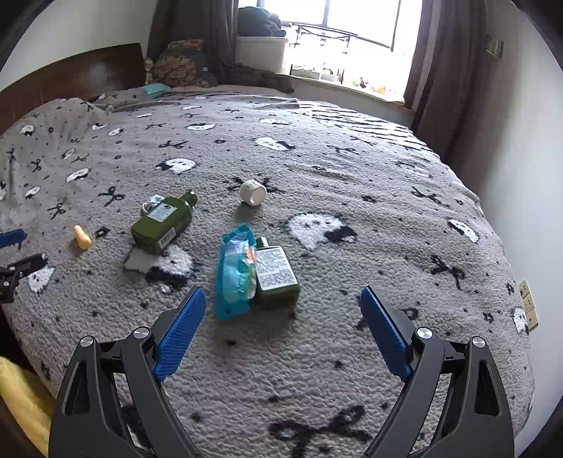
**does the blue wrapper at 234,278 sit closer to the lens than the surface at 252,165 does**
yes

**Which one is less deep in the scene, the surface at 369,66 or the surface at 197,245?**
the surface at 197,245

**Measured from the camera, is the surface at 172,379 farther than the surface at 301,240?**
no

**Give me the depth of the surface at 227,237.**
25 cm

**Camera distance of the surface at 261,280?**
20 cm

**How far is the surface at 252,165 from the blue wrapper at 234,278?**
28 cm

